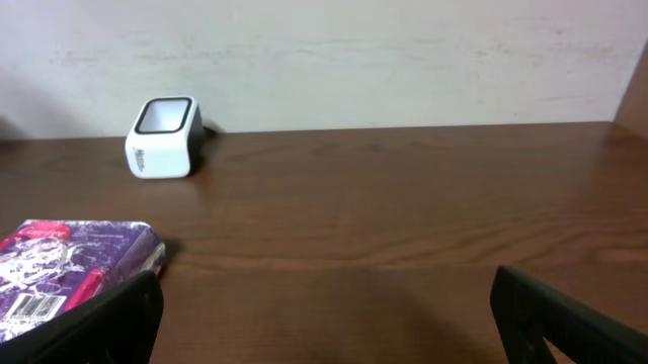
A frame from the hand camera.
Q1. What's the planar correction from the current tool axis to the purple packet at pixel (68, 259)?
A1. The gripper should go 20.1 cm left and 9.2 cm down.

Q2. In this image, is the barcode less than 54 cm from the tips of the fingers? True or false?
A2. True.

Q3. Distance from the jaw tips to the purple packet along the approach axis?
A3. 13.5 cm more.

